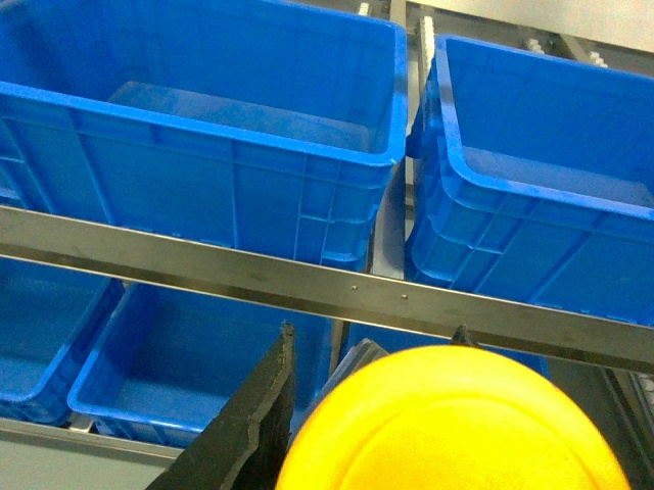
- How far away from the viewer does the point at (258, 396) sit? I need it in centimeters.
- 7.5 cm
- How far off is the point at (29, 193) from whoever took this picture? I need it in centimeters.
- 41.4 cm
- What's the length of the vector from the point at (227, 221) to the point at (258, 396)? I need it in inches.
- 13.9 in
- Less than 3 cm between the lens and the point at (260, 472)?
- No
